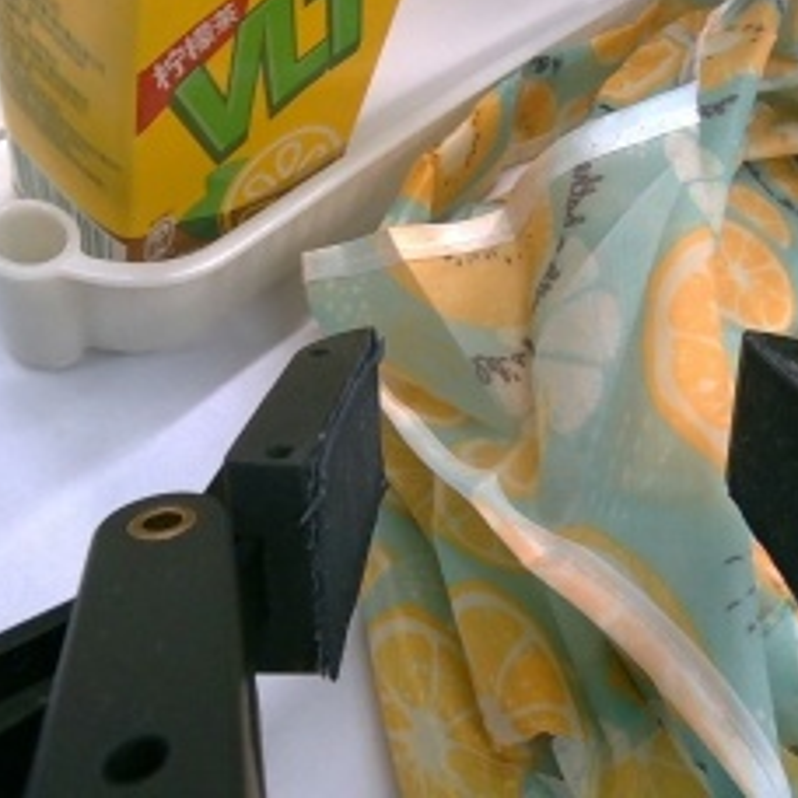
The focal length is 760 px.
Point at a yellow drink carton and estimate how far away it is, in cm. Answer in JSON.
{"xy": [187, 64], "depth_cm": 12.7}
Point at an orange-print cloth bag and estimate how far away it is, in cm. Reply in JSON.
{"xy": [645, 649], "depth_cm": 10.3}
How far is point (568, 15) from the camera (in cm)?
29.2
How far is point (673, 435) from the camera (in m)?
0.115
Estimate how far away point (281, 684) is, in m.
0.151
